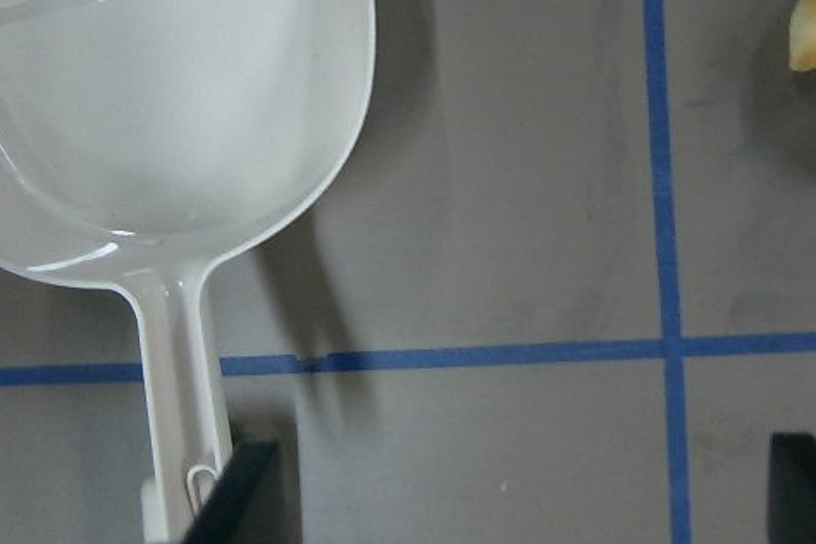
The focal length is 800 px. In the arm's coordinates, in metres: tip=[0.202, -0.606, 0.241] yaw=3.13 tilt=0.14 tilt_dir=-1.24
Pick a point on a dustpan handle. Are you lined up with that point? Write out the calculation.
Dustpan handle: pixel (186, 407)
Going straight down, the gripper lands at: (514, 297)
Gap right in the image ≈ -0.139 m
Gap up in the image ≈ -0.035 m
Image right, in the arm's axes = (cos(yaw), sin(yaw)) = (cos(3.13), sin(3.13)) = (-1.000, 0.012)
Image up, in the arm's axes = (-sin(yaw), cos(yaw)) = (-0.012, -1.000)
Move = gap right * image right + gap up * image up = -0.139 * (-1.000, 0.012) + (-0.035) * (-0.012, -1.000) = (0.139, 0.033) m
Target = tip + move = (0.202, -0.606) + (0.139, 0.033) = (0.341, -0.573) m
Distance to move = sqrt(0.139^2 + 0.033^2) = 0.143 m
Lined up (within 0.02 m)? 0.143 >= 0.02, so no
